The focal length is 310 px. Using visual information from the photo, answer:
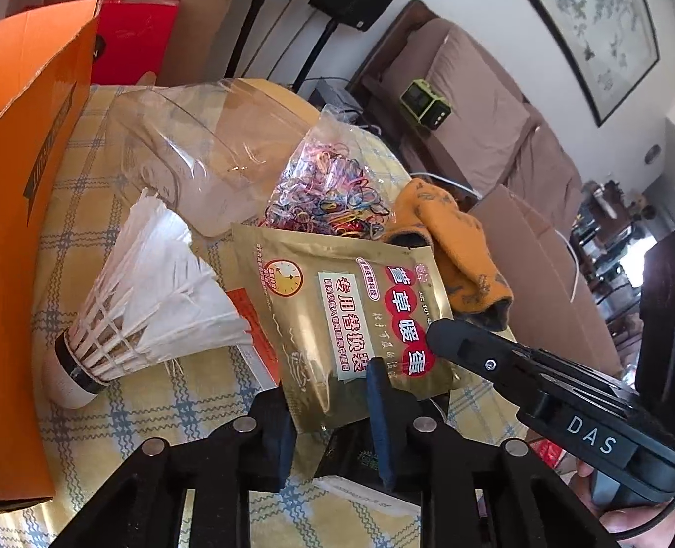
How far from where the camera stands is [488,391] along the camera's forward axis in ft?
0.670

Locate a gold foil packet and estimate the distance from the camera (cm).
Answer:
(343, 312), 13.1 cm

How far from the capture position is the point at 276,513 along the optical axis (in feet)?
0.311

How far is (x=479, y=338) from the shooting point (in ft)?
0.423

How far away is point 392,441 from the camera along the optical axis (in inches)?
2.86

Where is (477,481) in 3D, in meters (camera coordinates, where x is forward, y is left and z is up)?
(0.059, -0.036, -0.053)

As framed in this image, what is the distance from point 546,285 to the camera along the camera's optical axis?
308mm

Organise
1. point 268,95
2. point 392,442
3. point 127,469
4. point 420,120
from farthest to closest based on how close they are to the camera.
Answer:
point 420,120
point 268,95
point 392,442
point 127,469

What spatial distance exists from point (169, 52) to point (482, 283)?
2.011ft

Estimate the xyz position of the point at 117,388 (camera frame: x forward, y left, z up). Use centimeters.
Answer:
(9.4, 9.0, -4.5)

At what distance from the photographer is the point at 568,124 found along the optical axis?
129.6cm

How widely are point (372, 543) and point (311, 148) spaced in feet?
0.647

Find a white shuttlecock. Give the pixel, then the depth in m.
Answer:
[140, 302], 0.077 m

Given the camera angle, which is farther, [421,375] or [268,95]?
[268,95]

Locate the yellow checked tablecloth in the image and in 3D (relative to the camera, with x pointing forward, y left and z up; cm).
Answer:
(150, 406), at (9.8, 7.5, -5.2)

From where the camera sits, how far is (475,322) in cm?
24.4

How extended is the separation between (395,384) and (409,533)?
0.273ft

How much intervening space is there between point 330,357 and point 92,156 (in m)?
0.200

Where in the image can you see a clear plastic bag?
[190,139]

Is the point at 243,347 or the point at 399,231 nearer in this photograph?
the point at 243,347

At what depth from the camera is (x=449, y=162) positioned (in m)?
0.593
